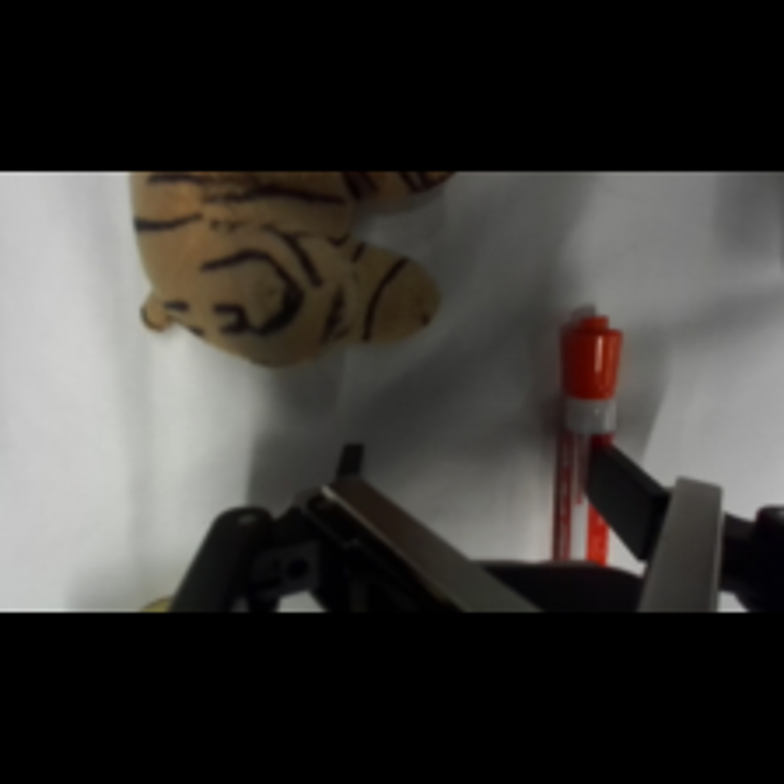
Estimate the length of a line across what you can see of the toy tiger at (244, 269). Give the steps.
Actual size ≈ 7.8 cm
Edge pixels: (145, 269), (421, 269)
Size in pixels = 421 − 145 = 276 px
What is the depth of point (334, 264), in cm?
8.1
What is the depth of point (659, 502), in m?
0.111
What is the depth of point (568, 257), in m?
0.153
